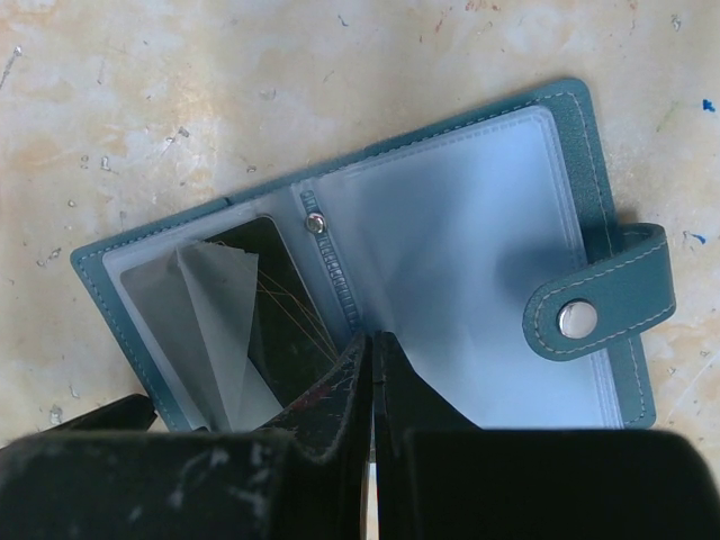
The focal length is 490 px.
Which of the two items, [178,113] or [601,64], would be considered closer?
[601,64]

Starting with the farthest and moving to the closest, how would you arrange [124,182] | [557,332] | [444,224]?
[124,182]
[444,224]
[557,332]

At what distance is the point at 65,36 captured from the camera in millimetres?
142

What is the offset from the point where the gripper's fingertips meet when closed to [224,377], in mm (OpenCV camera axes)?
(-49, 14, 12)

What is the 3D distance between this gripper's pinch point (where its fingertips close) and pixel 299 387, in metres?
0.031

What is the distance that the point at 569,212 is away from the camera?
124mm

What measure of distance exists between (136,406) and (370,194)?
0.353 ft

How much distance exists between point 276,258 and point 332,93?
0.049 m

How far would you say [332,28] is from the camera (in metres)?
0.127

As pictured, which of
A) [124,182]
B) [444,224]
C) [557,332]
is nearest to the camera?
[557,332]

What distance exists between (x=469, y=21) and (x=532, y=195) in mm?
46

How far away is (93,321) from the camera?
171mm

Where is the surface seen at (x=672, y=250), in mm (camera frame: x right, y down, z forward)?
(86, -5, 128)

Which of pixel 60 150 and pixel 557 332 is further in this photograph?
pixel 60 150

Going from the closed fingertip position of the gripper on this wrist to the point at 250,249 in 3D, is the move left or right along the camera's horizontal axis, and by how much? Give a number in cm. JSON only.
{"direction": "left", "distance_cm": 3.7}

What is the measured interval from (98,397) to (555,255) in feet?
0.541

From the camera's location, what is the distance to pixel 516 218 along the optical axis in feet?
0.416

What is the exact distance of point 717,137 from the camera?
0.118 meters

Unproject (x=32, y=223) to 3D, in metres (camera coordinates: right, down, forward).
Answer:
(-0.106, -0.015, 0.163)

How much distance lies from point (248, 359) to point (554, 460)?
13.6 centimetres

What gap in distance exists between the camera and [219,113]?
5.51 inches

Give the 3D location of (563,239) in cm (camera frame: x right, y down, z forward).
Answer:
(5.4, -0.8, 12.6)

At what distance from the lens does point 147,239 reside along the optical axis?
0.509 feet

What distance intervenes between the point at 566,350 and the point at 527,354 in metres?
0.026

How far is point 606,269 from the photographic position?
0.110 m

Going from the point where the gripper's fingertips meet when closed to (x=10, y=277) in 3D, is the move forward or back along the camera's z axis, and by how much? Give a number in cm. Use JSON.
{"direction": "forward", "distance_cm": 2.3}

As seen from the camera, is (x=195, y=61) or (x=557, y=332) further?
(x=195, y=61)
